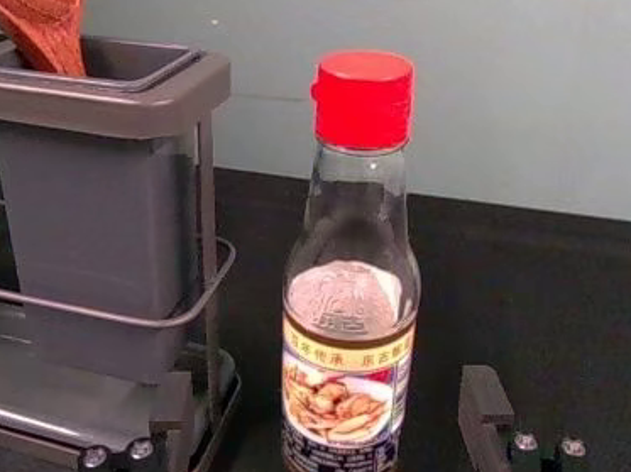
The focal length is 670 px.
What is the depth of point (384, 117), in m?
0.194
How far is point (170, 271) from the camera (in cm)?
24.0
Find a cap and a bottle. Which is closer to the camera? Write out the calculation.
Cap: at (362, 92), depth ≈ 19.0 cm
Bottle: at (352, 269), depth ≈ 21.6 cm
Comparison: 19.0 < 21.6
Answer: cap
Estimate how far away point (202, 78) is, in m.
0.212
